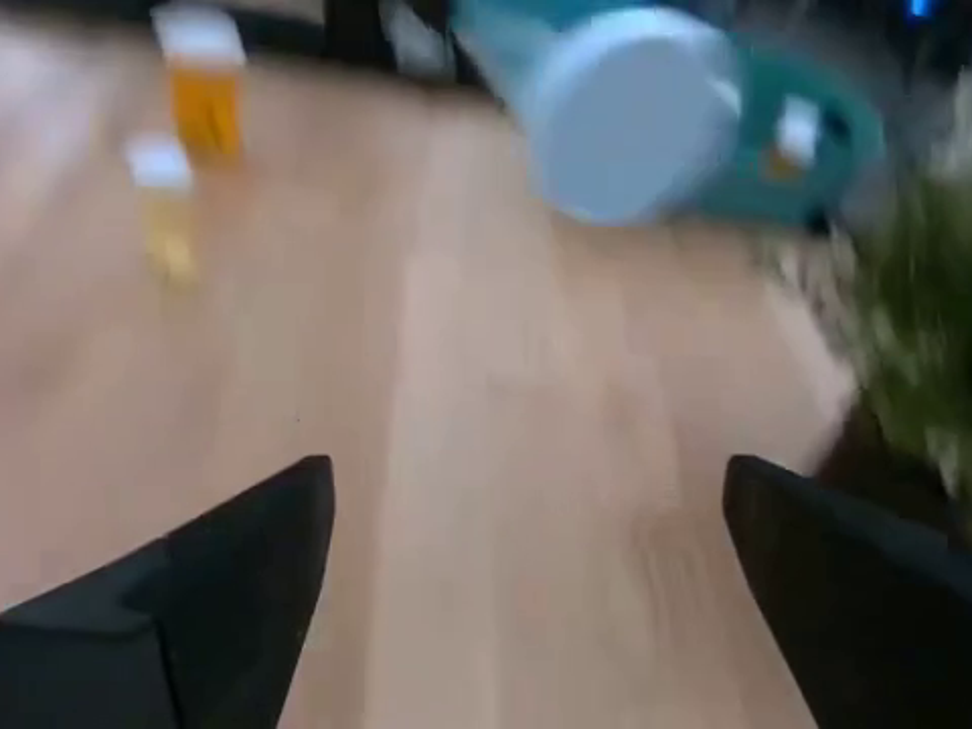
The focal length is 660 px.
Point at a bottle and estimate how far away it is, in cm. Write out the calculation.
Position in the image: (199, 37)
Opposite edges: (171, 88), (243, 73)
Apparent span = sqrt((243 - 171)^2 + (88 - 73)^2) = 74 px
Actual span ≈ 4.2 cm
Depth = focal length * actual span / apparent span = 660 * 4.2 / 74 = 37.5 cm
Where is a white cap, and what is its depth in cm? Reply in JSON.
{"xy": [158, 158], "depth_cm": 30.1}
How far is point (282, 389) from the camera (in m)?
0.301
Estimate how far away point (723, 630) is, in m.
0.261
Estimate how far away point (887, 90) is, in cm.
329.1
